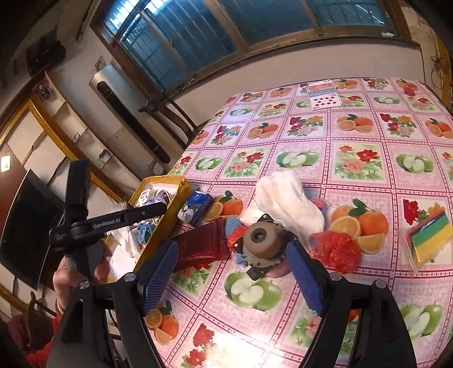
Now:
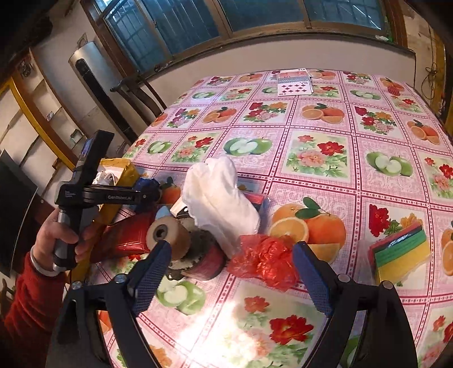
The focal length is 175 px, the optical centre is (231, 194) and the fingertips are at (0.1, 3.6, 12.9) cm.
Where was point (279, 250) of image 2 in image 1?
[345, 241]
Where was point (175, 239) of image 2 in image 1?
[274, 239]
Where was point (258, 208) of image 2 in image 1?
[321, 211]
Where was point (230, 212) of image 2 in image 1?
[301, 216]
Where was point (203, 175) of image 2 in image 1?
[273, 186]
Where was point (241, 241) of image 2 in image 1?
[316, 237]
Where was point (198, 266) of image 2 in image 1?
[283, 262]
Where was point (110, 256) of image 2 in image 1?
[176, 268]
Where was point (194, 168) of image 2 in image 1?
[262, 181]
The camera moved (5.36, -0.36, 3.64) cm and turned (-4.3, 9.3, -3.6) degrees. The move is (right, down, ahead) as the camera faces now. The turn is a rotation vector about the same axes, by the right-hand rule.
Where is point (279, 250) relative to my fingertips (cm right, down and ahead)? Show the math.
Same point in image 1: (345, 241)
Lens distortion: too large to triangulate
Depth ≈ 14.9 cm
Right of the camera ≈ 4.4 cm
Down from the camera ≈ 5.0 cm
Offset = (right, down, depth) − fingertips = (4.4, 5.0, 14.9) − (0.1, 3.6, 12.9) = (4.3, 1.4, 2.0) cm
Between the fingers? no
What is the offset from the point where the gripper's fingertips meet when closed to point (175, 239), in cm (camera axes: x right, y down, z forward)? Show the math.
Same point in image 1: (274, 239)
Lens distortion: too large to triangulate
Depth ≈ 12.2 cm
Right of the camera ≈ -4.2 cm
Down from the camera ≈ 3.3 cm
Offset = (right, down, depth) − fingertips = (-4.2, 3.3, 12.2) − (0.1, 3.6, 12.9) = (-4.3, -0.3, -0.7) cm
Between the fingers? maybe
